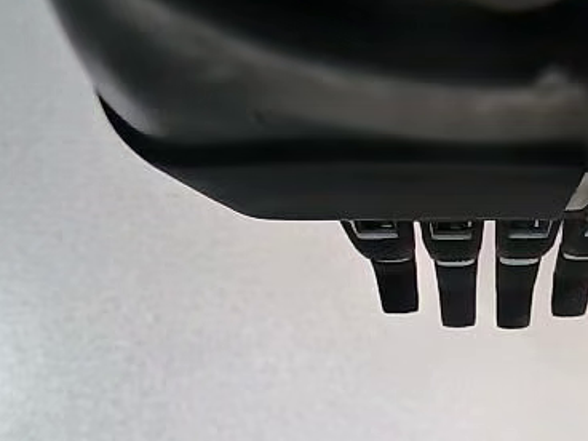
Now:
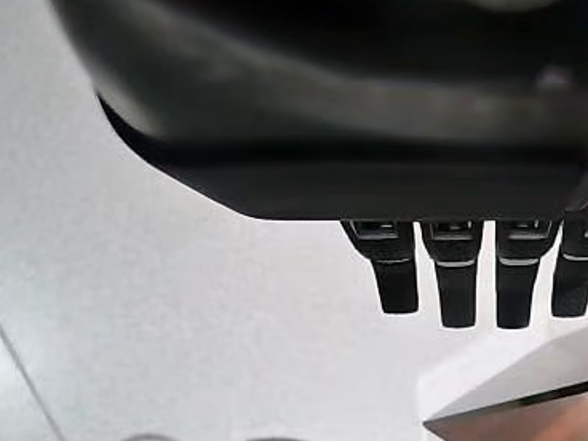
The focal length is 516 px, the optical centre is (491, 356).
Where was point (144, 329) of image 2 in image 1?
out of view
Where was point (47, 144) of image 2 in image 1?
[99, 235]
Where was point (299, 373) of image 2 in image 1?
out of view
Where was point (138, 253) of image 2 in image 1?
[141, 367]
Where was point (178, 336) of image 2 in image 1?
out of view
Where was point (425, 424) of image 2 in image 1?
out of view
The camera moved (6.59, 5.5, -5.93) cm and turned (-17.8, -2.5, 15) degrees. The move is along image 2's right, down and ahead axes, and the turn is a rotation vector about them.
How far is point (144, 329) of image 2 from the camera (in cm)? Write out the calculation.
Match in image 1: out of view, so can't triangulate
Depth ≈ 56.6 cm
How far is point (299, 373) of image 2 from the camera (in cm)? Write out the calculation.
Match in image 1: out of view, so can't triangulate
Depth ≈ 62.4 cm
